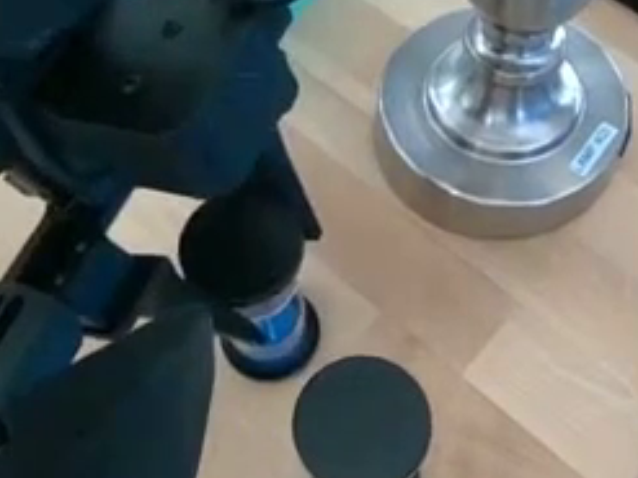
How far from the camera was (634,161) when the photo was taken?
433 millimetres

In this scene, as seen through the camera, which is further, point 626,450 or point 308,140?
point 308,140

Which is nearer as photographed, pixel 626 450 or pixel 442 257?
pixel 626 450

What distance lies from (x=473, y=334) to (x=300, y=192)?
4.92 inches

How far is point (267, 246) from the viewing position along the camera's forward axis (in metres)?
0.313

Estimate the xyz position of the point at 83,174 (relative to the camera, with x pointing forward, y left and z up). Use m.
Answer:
(0.252, 0.068, 0.019)

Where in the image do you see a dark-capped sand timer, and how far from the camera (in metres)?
(251, 301), 0.307 metres

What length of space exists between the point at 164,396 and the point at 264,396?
11.97 inches

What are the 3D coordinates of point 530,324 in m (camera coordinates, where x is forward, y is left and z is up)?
(0.396, -0.101, -0.040)

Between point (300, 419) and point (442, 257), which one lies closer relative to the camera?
point (300, 419)

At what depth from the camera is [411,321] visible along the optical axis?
401 mm

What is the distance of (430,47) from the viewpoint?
430 mm

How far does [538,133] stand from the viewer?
0.395m

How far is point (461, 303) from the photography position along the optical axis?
403mm

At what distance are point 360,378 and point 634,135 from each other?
23.9cm

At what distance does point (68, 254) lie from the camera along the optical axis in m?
0.265

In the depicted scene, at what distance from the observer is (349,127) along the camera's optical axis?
17.86 inches
